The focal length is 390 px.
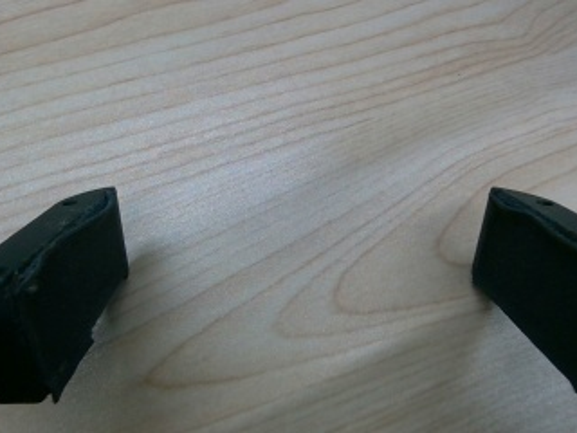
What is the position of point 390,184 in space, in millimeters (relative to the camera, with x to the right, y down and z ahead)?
(30, -9, 116)

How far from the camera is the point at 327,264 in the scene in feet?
0.344

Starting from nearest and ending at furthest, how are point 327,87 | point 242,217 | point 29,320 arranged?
point 29,320
point 242,217
point 327,87

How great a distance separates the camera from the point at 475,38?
0.142 metres

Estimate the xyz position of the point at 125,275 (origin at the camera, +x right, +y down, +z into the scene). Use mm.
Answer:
(-41, 15, 96)

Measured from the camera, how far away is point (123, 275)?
0.093 metres

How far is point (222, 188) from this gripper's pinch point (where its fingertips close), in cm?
2.7

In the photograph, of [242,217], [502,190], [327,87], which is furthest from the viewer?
[327,87]

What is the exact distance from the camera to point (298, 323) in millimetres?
98

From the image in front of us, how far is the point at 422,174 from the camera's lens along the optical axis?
11.8 centimetres

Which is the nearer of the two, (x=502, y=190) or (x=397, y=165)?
(x=502, y=190)

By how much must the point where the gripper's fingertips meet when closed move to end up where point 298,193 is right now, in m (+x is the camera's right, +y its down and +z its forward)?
(-0.003, -0.009, 0.001)

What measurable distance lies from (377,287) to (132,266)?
0.065 meters

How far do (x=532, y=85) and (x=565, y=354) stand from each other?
0.101m

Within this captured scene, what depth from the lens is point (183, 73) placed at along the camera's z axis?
0.129m

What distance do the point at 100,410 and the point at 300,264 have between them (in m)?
0.059

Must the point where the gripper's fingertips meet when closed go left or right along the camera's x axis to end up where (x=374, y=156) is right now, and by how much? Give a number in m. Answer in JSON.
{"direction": "right", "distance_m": 0.020}

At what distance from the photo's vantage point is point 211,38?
0.446 feet

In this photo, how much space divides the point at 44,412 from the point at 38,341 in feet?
0.106

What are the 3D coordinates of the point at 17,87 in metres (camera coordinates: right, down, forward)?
(-0.088, -0.042, 0.123)

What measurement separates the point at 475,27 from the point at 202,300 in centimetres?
13.5

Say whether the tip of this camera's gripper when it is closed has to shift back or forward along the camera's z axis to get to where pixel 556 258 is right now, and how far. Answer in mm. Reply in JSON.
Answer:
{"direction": "back", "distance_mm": 43}

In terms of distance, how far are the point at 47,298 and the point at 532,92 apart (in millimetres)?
151

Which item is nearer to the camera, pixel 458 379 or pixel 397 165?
pixel 458 379

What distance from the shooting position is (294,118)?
12.4 cm

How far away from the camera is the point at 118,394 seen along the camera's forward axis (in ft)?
0.294

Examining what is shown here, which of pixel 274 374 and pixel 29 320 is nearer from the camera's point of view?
pixel 29 320
